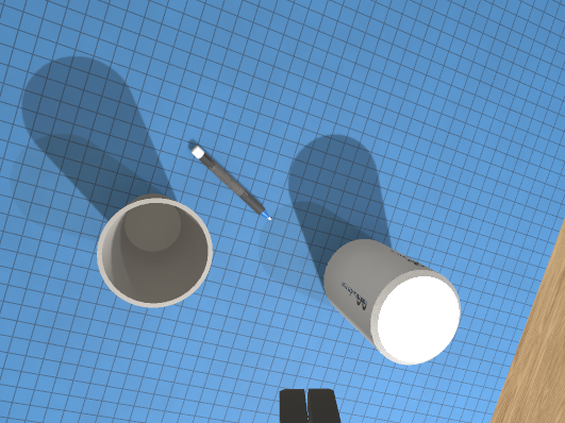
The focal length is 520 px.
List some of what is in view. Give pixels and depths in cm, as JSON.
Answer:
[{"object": "can", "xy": [393, 301], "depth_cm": 37.8}, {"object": "cup", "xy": [154, 252], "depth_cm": 43.1}, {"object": "pen", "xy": [230, 182], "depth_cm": 43.6}]

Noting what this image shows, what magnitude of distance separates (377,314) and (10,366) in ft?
0.97

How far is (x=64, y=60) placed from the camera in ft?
1.29

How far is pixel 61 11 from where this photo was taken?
0.39 metres

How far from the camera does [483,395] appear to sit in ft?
1.81

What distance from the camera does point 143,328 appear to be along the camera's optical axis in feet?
1.46

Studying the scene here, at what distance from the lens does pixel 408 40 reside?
1.519ft

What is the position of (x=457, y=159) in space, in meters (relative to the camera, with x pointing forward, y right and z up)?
(0.496, 0.166, 0.049)

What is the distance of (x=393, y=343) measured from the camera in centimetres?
38.4

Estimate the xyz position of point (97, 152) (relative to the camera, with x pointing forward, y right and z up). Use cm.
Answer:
(41.2, -14.6, 4.7)

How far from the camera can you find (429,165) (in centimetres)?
49.0

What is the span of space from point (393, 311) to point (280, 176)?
0.15 m

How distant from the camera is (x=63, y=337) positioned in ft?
1.41
